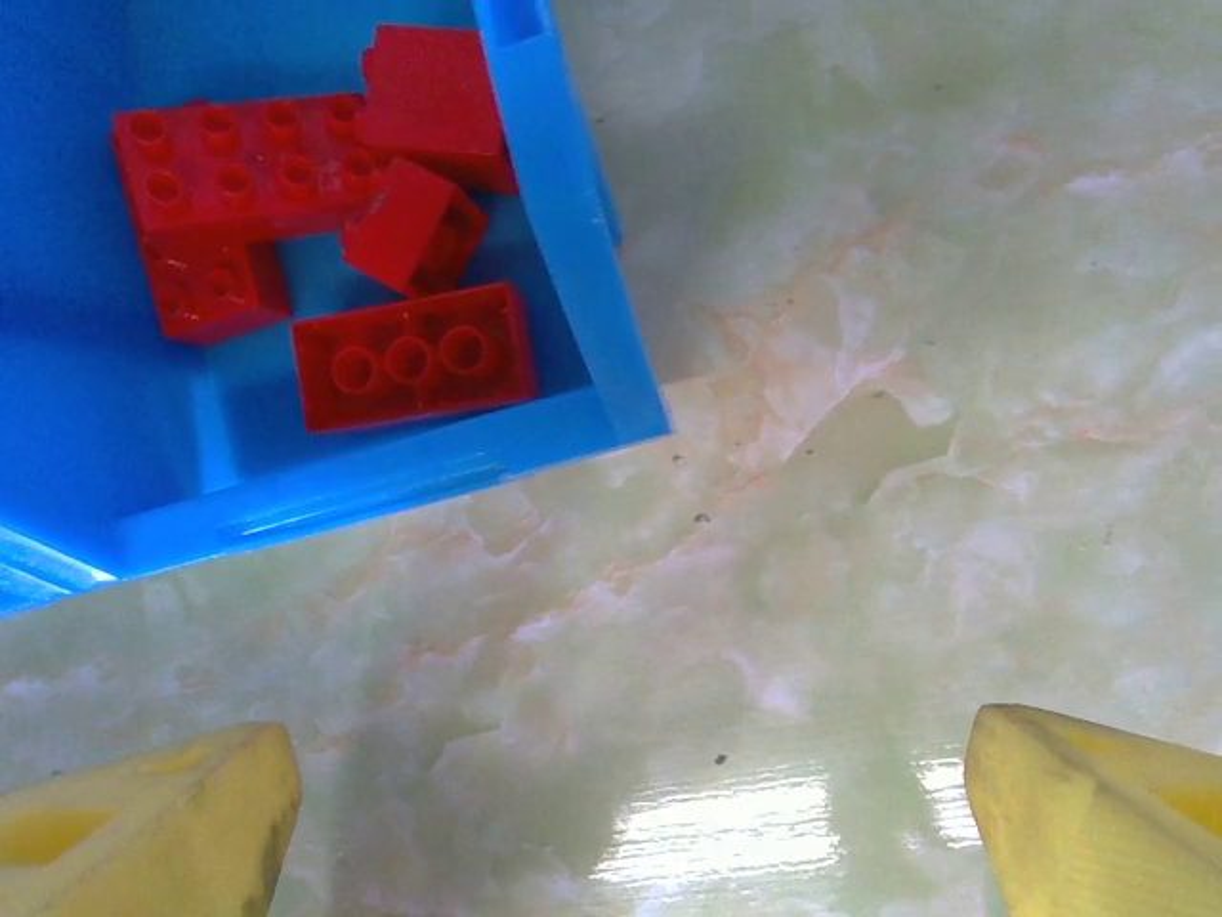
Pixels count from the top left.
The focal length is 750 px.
Taking its longest dimension, the red lego at [440, 354] measures about 6.6 cm.
Seen from the camera, the blue tray at [155, 453] lies at a depth of 20.3 cm.
Measured from the camera, the red lego at [440, 354] is 20.5 cm away.
To fit around the red lego at [440, 354], the fingers should spread 3.1 cm.
The actual distance between the red lego at [440, 354] and the blue tray at [155, 453] is close to 8.3 cm.
